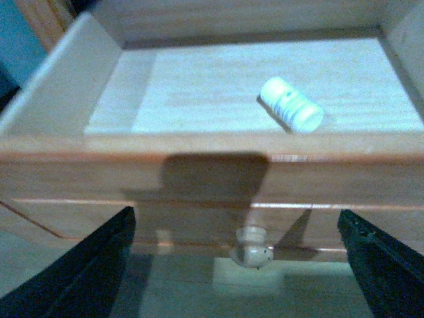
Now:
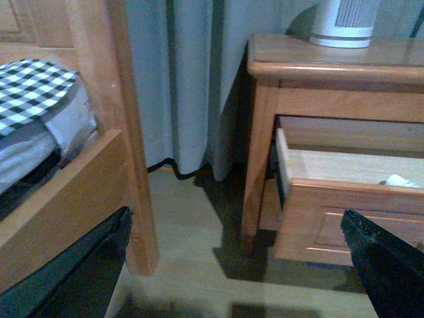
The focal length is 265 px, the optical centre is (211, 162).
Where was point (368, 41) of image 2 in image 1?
out of view
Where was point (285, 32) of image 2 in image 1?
out of view
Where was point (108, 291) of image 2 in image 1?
on the gripper
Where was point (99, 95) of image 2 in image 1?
out of view
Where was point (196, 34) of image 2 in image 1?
out of view
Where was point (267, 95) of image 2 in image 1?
out of view
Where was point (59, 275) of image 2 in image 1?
on the gripper
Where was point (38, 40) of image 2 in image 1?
out of view
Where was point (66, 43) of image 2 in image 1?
out of view
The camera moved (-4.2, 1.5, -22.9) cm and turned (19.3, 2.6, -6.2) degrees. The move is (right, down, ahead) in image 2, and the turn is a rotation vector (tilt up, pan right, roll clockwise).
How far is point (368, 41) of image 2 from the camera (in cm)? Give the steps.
Match in image 1: out of view, so can't triangulate
Estimated depth ≈ 52.9 cm
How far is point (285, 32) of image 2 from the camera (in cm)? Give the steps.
Match in image 1: out of view, so can't triangulate
Estimated depth ≈ 72.3 cm
